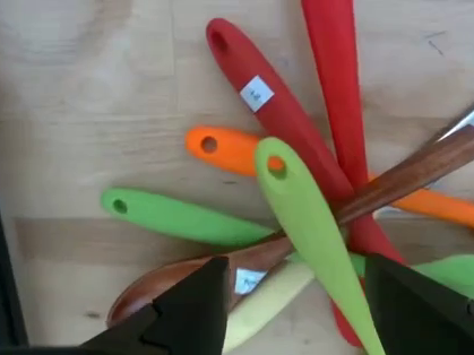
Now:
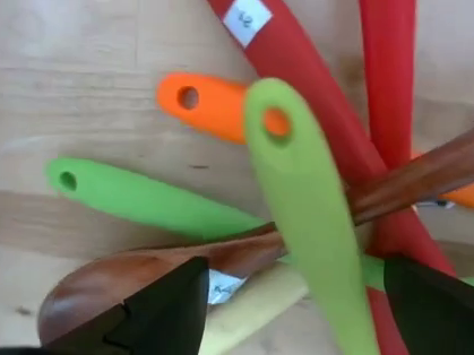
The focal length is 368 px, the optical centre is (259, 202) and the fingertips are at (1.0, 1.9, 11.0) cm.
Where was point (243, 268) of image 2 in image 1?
[263, 265]
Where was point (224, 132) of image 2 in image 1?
[237, 169]
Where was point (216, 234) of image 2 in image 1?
[238, 243]
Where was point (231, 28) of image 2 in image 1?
[245, 99]
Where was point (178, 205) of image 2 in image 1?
[206, 221]
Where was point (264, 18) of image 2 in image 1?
[268, 95]
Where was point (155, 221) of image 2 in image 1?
[190, 234]
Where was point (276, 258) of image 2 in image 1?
[286, 255]
